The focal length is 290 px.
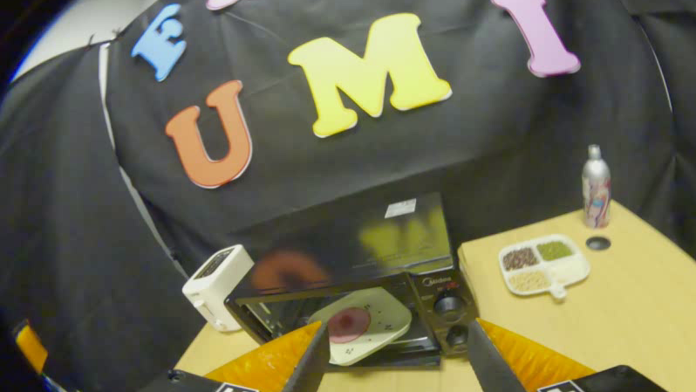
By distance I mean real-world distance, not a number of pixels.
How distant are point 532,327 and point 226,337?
0.664 metres

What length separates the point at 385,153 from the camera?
2.288ft

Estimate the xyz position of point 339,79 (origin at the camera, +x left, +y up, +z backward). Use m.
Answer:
(0.031, 0.339, -0.660)

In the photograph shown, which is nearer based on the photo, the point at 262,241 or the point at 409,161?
the point at 409,161

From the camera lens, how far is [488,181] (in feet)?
2.132

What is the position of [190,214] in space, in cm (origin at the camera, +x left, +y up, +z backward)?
(57.8, -6.0, -90.1)

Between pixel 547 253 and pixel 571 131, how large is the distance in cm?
39.8

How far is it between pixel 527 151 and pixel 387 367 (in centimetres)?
63.6

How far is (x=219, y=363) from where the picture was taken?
0.465 m

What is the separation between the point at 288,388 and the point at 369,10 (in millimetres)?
817

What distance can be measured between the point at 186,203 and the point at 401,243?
85.3 centimetres

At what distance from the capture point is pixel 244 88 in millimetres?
708

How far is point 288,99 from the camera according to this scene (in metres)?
0.696

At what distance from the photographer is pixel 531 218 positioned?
0.647 m

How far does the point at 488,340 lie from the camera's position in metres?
0.100

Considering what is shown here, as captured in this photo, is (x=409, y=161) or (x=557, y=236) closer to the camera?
(x=557, y=236)

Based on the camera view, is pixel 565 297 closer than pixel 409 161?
Yes

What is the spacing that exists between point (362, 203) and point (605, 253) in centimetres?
60.4

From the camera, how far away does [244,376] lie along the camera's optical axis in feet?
0.277

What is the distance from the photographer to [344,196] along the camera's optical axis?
2.473 feet

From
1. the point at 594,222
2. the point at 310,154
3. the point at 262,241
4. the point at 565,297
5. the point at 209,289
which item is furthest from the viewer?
the point at 262,241

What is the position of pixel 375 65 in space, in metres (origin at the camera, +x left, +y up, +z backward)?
(-0.055, 0.375, -0.631)

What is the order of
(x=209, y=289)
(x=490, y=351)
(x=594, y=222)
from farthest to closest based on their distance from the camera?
(x=209, y=289) > (x=594, y=222) > (x=490, y=351)
